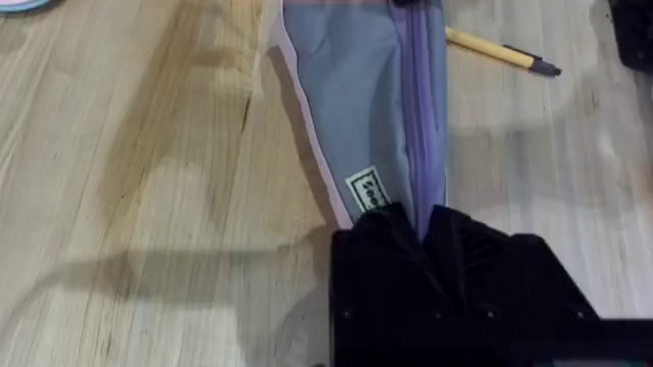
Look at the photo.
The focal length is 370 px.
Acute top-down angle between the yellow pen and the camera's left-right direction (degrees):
11°
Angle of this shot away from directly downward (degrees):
22°
